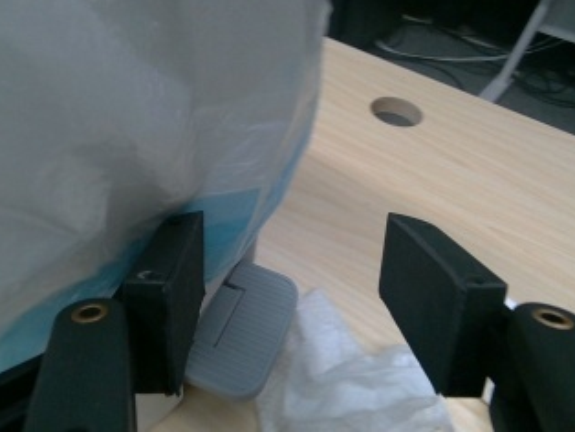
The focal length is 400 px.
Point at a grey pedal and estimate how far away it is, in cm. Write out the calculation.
Pixel: (246, 326)
Edge pixels: (219, 395), (265, 267)
Apparent size = √((265 - 219)² + (395 - 267)²) = 136 px
Real size ≈ 6.8 cm
Distance = focal length · real size / apparent size = 400 · 6.8 / 136 = 20.0 cm
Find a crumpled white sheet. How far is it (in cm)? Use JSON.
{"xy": [347, 378], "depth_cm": 17.9}
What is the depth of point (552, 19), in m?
1.551
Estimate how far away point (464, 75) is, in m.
1.826
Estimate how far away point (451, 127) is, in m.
0.368
